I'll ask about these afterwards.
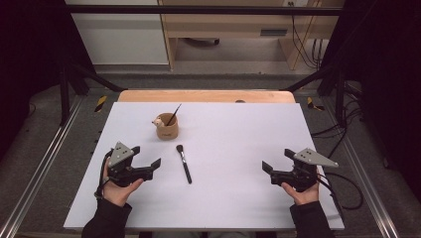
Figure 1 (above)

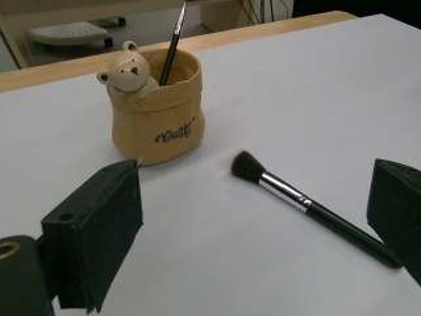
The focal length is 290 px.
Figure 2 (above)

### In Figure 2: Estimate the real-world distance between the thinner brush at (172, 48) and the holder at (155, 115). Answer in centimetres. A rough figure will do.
about 7 cm

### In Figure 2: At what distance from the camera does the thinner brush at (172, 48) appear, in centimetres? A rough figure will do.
about 25 cm

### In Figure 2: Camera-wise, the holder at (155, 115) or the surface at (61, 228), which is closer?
the surface at (61, 228)

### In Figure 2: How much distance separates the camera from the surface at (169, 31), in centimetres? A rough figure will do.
about 200 cm

